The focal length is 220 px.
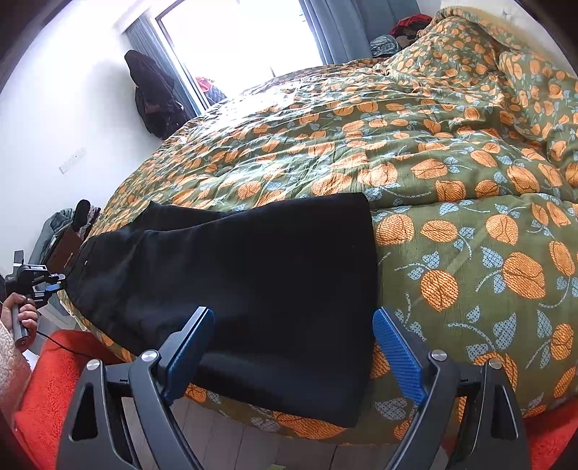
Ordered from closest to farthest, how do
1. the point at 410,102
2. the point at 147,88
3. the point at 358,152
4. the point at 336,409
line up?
1. the point at 336,409
2. the point at 358,152
3. the point at 410,102
4. the point at 147,88

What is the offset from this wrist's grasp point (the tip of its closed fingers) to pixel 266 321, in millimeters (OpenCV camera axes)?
(-19, 15, 23)

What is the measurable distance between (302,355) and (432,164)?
0.228 meters

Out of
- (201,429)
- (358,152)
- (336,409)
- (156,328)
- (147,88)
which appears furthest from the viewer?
(147,88)

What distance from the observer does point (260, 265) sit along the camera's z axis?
0.177 metres

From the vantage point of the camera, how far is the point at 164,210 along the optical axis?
30.7cm

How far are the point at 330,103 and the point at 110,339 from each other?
688mm

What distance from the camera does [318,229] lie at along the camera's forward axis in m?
0.171

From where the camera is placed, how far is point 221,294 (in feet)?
0.579

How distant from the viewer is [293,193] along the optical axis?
245 mm

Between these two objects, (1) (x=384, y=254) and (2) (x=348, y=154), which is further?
(2) (x=348, y=154)

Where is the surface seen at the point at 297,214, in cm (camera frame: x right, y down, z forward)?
(0.4, -2.9, 18.0)

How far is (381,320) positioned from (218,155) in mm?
510

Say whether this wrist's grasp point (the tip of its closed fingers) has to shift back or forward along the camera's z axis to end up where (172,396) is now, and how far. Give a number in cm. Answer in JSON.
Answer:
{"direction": "back", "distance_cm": 7.2}

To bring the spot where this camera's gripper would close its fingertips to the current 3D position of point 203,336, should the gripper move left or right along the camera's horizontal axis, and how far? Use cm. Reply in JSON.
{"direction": "left", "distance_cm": 4.4}

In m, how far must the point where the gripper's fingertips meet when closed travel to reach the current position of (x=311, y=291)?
0.028

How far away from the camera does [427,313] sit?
11.7 centimetres

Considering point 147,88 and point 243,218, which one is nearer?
point 243,218

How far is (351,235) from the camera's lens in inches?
6.44

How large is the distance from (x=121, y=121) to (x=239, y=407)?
287.7 centimetres

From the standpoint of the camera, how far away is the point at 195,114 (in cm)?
235.0

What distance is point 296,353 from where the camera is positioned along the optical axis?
0.133 m

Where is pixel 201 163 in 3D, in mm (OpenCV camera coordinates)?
(-224, -211, 489)

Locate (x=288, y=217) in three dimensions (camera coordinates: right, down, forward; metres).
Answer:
(-0.003, -0.026, 0.182)

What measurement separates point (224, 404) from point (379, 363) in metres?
0.121

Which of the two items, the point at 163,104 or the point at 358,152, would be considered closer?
the point at 358,152
